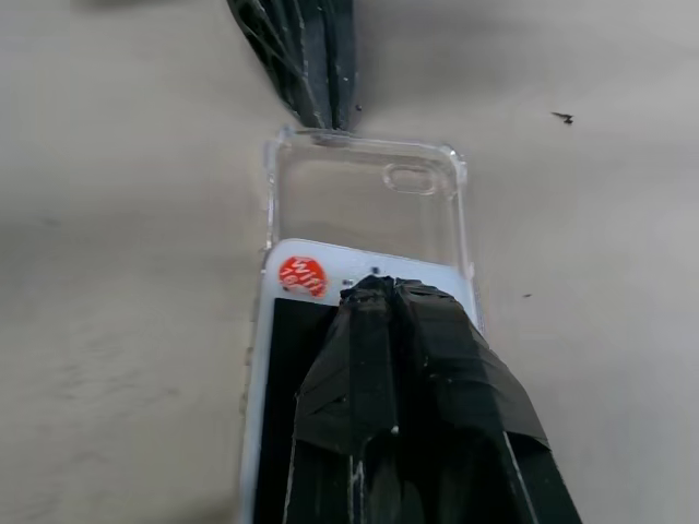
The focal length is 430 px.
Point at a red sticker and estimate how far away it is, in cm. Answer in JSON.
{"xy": [301, 275], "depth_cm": 10.0}
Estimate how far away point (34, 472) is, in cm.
8.8
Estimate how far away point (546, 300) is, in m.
0.126
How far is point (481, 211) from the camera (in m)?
0.131
